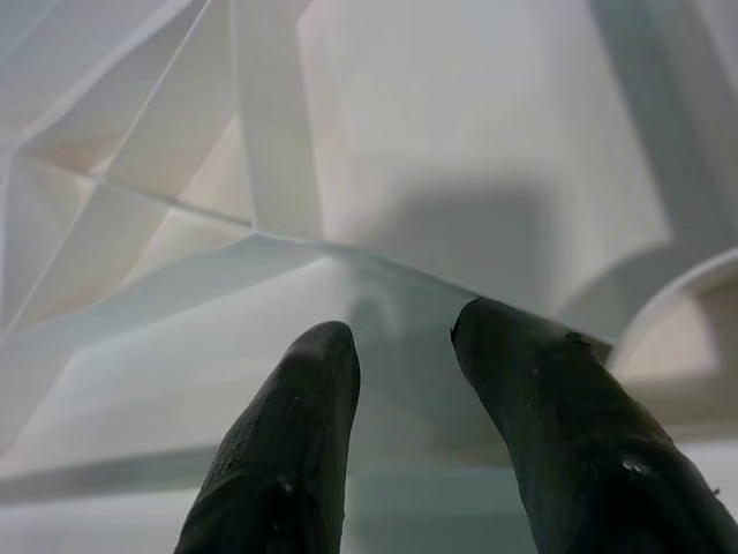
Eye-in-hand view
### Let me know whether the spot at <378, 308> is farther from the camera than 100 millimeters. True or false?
True.

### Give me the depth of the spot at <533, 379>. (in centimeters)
7 centimeters.

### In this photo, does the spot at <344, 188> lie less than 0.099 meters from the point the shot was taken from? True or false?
False.

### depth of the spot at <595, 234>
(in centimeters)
11 centimeters.

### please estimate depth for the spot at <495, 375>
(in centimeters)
8 centimeters.

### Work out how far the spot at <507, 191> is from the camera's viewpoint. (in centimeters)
13 centimeters.

